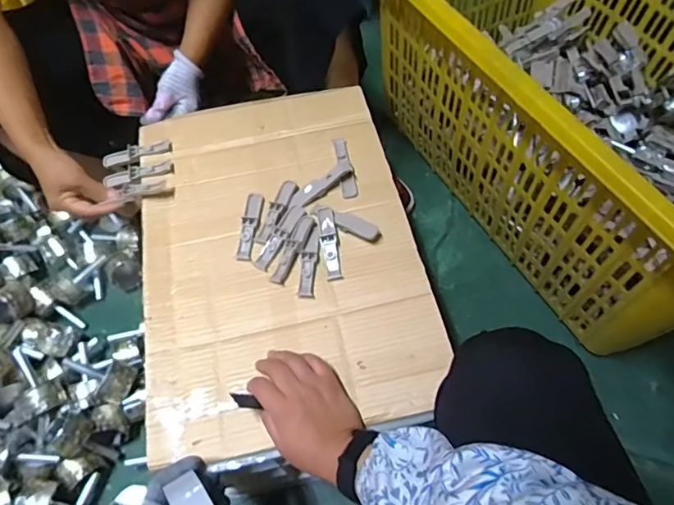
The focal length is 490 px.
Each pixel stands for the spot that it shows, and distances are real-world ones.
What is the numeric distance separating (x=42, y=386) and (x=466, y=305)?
2.336 feet

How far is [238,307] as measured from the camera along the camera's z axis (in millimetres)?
596

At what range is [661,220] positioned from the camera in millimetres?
516

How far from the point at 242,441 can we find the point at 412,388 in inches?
7.52

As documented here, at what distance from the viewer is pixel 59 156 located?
25.40 inches

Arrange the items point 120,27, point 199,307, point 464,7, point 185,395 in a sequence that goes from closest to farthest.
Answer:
point 185,395 → point 199,307 → point 120,27 → point 464,7

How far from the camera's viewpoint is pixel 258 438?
513 mm

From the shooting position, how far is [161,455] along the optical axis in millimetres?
507

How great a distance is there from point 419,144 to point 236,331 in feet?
2.084

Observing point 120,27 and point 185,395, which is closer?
point 185,395

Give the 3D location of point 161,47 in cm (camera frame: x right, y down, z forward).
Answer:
(-30.1, -35.3, 83.7)

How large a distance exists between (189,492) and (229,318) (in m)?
0.198

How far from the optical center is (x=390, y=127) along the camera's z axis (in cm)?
109.8

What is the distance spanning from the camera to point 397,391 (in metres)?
0.539

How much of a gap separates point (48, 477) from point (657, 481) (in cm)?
91.8

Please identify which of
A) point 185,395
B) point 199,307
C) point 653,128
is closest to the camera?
point 185,395

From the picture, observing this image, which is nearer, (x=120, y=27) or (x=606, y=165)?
(x=606, y=165)

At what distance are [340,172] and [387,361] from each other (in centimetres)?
26.0

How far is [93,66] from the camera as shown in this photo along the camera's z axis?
0.803 metres

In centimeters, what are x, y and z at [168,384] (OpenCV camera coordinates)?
(-18.9, 14.8, 54.7)

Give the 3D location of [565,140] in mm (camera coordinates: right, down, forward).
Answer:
(272, -133, 581)

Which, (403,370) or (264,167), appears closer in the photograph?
(403,370)

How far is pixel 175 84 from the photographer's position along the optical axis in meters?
0.763
